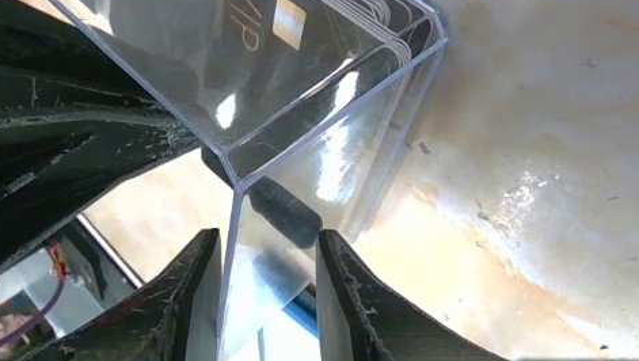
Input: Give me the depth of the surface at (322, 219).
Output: 16.2 cm
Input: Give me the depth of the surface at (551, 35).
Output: 11.1 cm
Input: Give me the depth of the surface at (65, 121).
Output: 12.4 cm
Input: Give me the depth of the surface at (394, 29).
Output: 12.6 cm
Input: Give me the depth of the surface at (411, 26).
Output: 12.6 cm
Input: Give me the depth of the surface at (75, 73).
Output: 13.8 cm
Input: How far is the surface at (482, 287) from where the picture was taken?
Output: 16.4 cm
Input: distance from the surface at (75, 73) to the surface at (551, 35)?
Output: 10.6 cm
